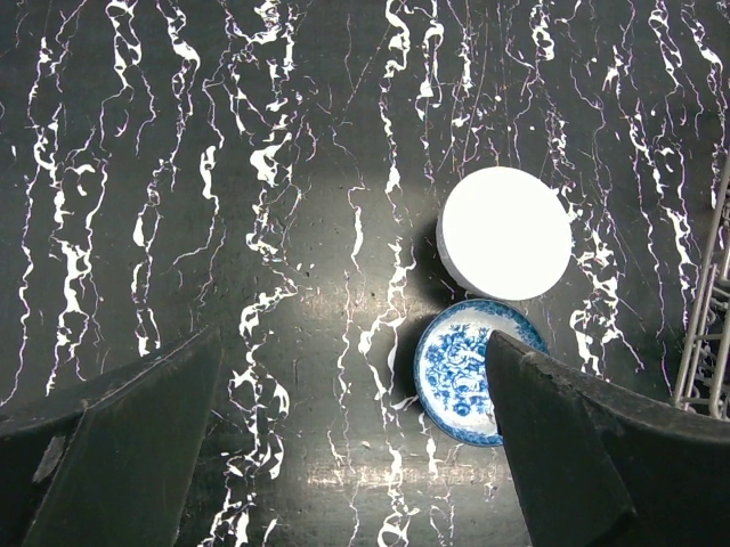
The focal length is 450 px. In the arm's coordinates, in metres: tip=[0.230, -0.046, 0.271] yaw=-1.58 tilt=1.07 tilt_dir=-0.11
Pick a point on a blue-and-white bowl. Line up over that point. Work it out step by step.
Blue-and-white bowl: pixel (452, 386)
Where the gripper would land: (307, 352)
Gap right in the picture ~ 0.129 m
Gap up in the picture ~ -0.030 m
Picture right, in the arm's axes = (cos(yaw), sin(yaw)) = (cos(-1.58), sin(-1.58)) = (-0.009, -1.000)
Picture up, in the arm's axes = (-sin(yaw), cos(yaw)) = (1.000, -0.009)
Move = gap right * picture right + gap up * picture up = 0.129 * (-0.009, -1.000) + (-0.030) * (1.000, -0.009) = (-0.031, -0.129) m
Target = tip + move = (0.230, -0.046) + (-0.031, -0.129) = (0.199, -0.175) m
Distance to move = sqrt((-0.031)**2 + (-0.129)**2) = 0.133 m
Lined up to begin with (within 0.02 m)? 0.133 >= 0.02, so no
